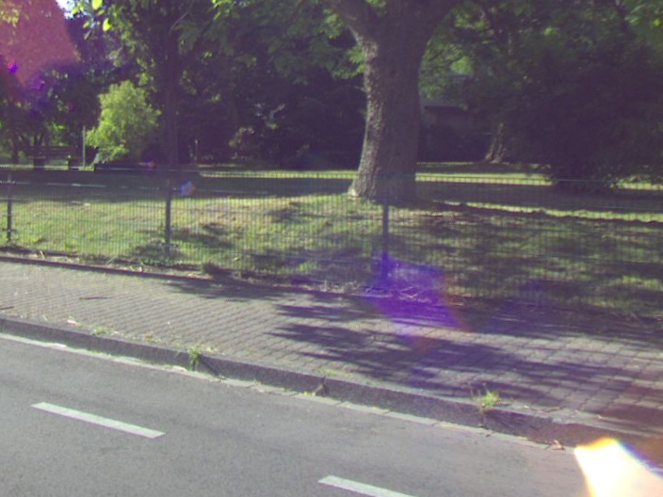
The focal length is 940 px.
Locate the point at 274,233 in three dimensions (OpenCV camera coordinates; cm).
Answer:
(-70, -16, 1157)

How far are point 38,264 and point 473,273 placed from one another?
4.90 m

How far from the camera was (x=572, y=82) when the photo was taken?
1842 centimetres

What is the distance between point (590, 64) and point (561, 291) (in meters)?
9.82

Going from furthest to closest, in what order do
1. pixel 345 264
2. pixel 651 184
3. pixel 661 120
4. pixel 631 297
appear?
pixel 651 184 > pixel 661 120 > pixel 345 264 > pixel 631 297

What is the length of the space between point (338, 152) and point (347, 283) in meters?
25.7

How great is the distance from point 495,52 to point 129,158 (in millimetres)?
14721

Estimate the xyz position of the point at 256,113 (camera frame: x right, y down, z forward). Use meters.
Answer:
(-2.86, -5.07, 37.00)

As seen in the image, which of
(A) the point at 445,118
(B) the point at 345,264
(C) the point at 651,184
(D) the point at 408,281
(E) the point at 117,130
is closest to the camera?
(D) the point at 408,281

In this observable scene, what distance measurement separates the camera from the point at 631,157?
17057mm

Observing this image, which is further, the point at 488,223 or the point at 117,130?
the point at 117,130

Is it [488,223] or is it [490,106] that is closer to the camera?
[488,223]

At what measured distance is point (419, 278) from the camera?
9577 millimetres

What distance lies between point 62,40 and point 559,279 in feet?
68.1

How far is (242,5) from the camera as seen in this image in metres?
16.4

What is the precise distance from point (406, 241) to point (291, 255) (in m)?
1.27

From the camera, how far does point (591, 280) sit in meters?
9.29

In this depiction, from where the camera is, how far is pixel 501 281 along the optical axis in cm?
856

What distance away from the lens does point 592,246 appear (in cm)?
1024

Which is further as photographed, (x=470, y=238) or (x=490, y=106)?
(x=490, y=106)

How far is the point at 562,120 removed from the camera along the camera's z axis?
715 inches

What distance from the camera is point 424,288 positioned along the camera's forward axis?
914cm

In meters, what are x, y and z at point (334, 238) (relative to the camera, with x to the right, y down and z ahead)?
(0.01, -0.11, 11.14)
